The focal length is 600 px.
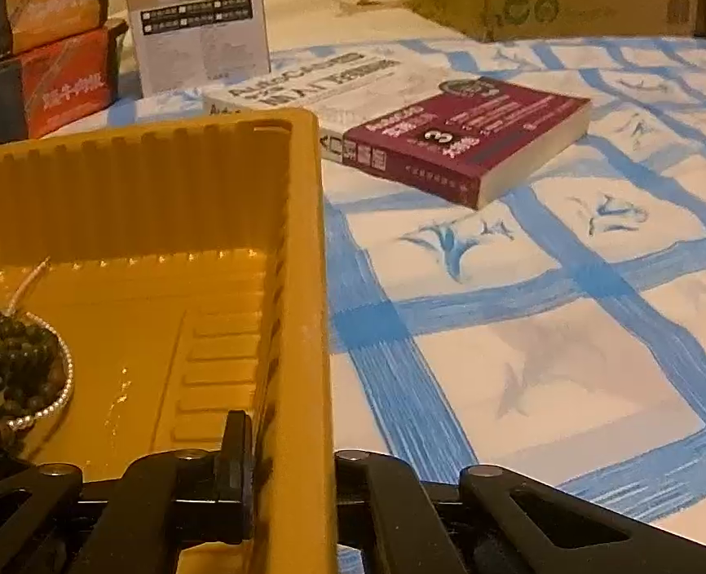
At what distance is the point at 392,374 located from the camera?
0.741ft

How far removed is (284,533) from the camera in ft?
0.30

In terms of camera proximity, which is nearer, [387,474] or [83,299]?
[387,474]

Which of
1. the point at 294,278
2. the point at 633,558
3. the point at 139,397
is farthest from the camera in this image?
the point at 139,397

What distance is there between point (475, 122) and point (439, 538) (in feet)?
1.18

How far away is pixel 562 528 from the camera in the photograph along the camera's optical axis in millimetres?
77

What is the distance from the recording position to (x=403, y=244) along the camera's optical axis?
304 millimetres

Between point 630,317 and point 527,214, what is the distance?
0.10 m

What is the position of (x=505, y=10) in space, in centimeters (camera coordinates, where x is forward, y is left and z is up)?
(69.8, -20.2, 34.4)

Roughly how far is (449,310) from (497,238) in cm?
6.7

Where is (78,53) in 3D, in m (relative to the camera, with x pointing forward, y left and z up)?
(0.490, 0.246, 0.217)

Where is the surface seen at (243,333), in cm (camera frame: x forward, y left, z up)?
(24.3, 4.4, -1.9)

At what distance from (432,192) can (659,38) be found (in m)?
0.65

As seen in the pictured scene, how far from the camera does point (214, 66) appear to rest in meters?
0.55

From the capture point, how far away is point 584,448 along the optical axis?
0.632 feet

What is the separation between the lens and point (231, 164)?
255 mm

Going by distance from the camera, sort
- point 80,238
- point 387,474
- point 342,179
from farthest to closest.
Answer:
point 342,179 → point 80,238 → point 387,474

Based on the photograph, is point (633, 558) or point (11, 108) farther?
point (11, 108)

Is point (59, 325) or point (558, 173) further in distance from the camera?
point (558, 173)

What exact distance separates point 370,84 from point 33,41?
0.981ft

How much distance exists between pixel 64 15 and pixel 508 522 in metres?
0.56

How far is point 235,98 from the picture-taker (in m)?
0.46

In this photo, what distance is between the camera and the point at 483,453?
0.19 metres
